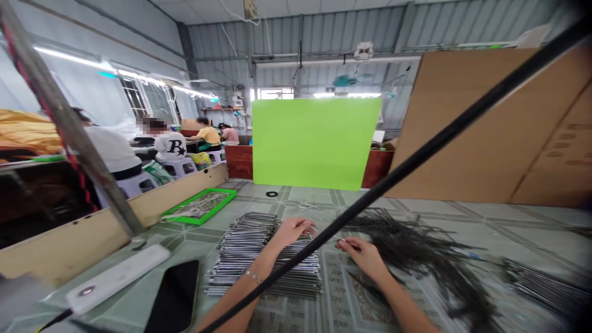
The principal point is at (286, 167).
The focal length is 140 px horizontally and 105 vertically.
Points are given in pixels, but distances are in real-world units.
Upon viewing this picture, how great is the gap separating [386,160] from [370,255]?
0.612 meters

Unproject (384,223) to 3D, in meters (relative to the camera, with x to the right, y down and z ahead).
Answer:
(0.349, 0.266, 0.515)

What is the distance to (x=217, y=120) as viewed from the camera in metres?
3.816

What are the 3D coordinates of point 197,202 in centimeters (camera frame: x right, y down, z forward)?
(-38.8, 20.5, 63.2)

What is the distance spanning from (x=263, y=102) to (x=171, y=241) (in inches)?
32.26

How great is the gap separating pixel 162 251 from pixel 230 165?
601 millimetres

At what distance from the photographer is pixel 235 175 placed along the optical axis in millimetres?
930

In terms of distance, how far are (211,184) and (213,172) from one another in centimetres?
8.5

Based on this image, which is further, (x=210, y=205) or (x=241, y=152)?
(x=241, y=152)

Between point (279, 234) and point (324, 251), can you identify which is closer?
point (279, 234)

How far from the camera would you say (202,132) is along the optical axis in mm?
2822

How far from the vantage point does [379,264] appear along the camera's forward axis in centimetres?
32.0

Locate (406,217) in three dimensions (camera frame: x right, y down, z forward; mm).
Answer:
(497, 273, 594)

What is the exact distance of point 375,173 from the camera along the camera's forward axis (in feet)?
2.633

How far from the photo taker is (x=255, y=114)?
0.747 meters

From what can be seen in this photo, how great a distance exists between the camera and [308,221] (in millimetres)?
378

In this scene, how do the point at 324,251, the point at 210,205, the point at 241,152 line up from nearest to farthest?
the point at 324,251
the point at 210,205
the point at 241,152

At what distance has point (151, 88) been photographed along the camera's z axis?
7.277 ft

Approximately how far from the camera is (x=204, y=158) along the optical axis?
2.776 m

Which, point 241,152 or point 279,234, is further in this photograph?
point 241,152

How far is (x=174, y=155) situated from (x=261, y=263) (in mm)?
2693

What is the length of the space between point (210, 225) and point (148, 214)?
0.206 meters

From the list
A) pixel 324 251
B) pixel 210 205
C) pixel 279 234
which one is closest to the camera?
pixel 279 234
